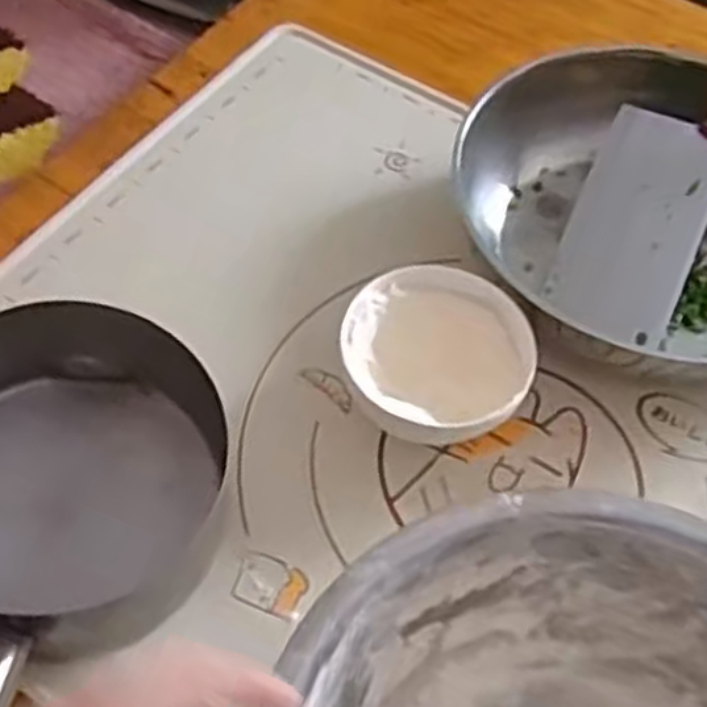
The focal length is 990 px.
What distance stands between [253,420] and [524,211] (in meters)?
0.309

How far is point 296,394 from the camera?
70.6cm

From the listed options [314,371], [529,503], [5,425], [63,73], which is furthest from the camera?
[63,73]

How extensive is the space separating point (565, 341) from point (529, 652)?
22.3 cm

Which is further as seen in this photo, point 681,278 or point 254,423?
point 681,278

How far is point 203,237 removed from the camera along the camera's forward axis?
784mm

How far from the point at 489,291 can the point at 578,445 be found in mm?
124

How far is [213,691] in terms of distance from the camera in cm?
38.5

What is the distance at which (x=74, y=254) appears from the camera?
0.760m

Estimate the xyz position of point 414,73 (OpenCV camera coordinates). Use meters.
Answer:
(0.056, -0.264, 0.927)

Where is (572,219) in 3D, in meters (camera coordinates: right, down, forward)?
(0.169, -0.105, 0.779)

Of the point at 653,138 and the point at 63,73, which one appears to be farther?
the point at 63,73

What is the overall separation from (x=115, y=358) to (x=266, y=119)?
0.288 metres

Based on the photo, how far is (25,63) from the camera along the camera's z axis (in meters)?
0.979

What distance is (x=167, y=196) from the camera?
31.57 inches

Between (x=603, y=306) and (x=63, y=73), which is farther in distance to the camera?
(x=63, y=73)

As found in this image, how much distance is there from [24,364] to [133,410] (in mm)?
80

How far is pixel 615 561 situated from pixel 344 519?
0.174m

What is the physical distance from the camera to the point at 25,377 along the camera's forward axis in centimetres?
66.4

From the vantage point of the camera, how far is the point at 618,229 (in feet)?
2.528

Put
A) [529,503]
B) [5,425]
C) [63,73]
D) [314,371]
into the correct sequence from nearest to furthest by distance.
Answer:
1. [529,503]
2. [5,425]
3. [314,371]
4. [63,73]

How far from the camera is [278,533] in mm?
641

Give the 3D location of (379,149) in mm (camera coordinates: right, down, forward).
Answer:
(22, -176, 851)
